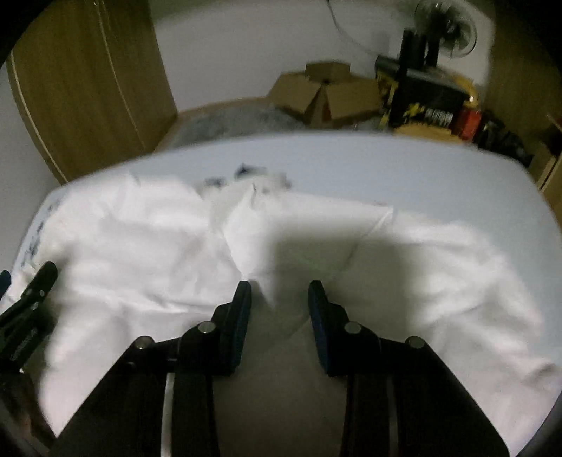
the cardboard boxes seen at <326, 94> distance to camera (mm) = 820
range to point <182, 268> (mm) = 145
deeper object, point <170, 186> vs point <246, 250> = point <170, 186>
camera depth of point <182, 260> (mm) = 149
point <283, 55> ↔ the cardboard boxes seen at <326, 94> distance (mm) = 594
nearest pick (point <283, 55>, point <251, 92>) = point <283, 55>
